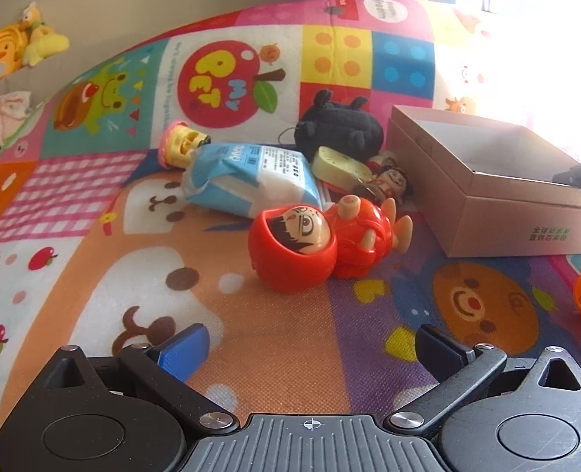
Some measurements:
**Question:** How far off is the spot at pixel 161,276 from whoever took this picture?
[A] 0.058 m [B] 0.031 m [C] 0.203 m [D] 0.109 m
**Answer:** C

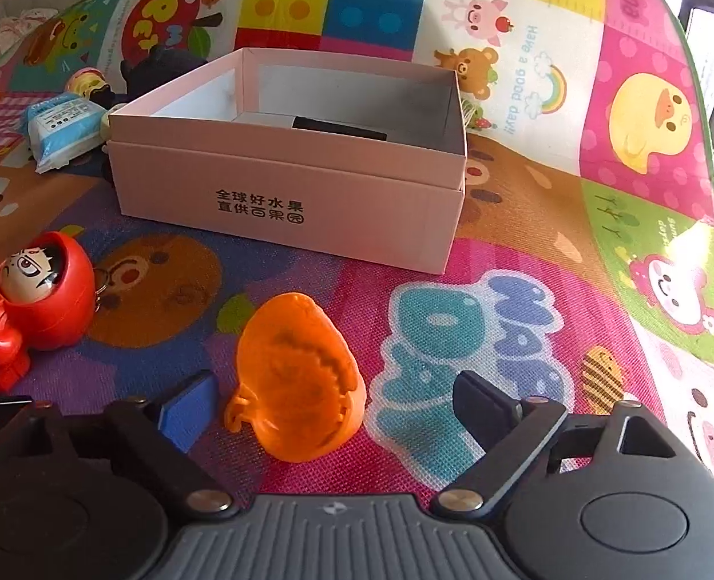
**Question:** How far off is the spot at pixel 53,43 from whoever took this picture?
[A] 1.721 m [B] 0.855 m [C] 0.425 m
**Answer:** C

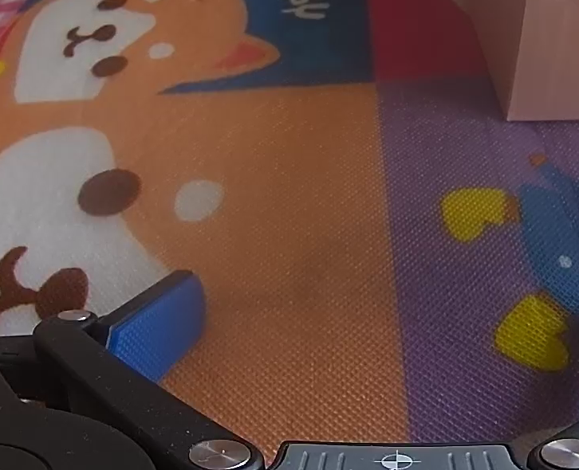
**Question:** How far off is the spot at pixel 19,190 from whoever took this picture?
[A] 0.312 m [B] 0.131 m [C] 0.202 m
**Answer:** C

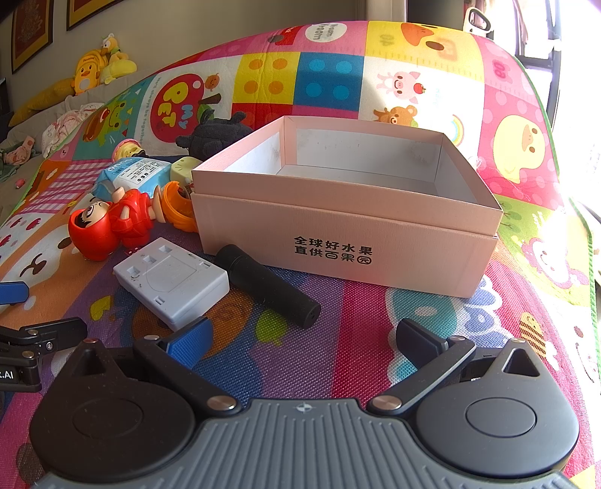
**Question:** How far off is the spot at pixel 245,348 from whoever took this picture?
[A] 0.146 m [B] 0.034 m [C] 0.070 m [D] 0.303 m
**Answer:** A

